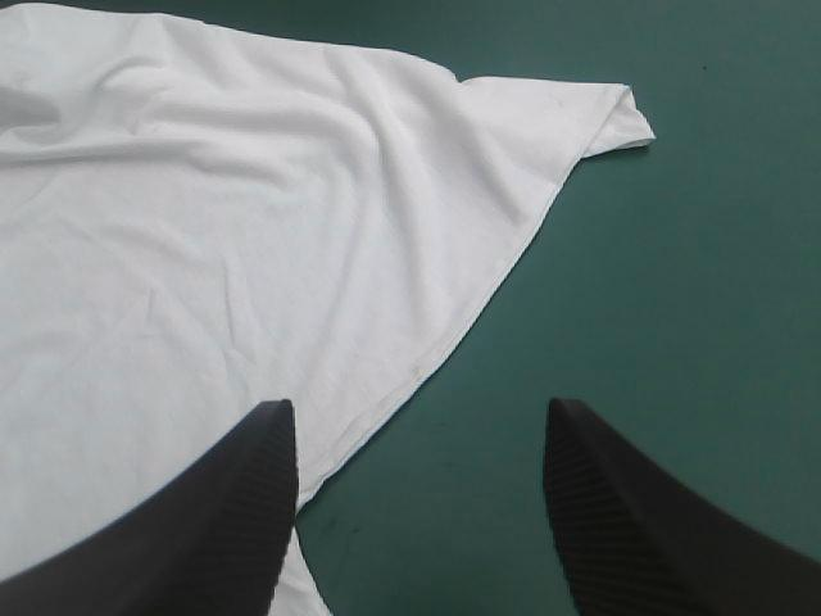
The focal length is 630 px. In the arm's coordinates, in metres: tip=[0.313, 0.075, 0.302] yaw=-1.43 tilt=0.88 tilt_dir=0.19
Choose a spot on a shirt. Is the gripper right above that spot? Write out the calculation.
Shirt: pixel (232, 231)
Where the gripper would land: (432, 566)
Error right in the picture ≈ -0.130 m
Error up in the picture ≈ 0.195 m
Picture right, in the arm's axes = (cos(yaw), sin(yaw)) = (cos(-1.43), sin(-1.43)) = (0.140, -0.990)
Picture up, in the arm's axes = (-sin(yaw), cos(yaw)) = (0.990, 0.140)
Move = error right · picture right + error up · picture up = -0.130 · (0.140, -0.990) + 0.195 · (0.990, 0.140) = (0.175, 0.156) m
New position = tip + move = (0.313, 0.075) + (0.175, 0.156) = (0.488, 0.231) m
Length of the move = √(0.175² + 0.156²) = 0.234 m
Lined up (within 0.02 m)? 0.234 ≥ 0.02, so no
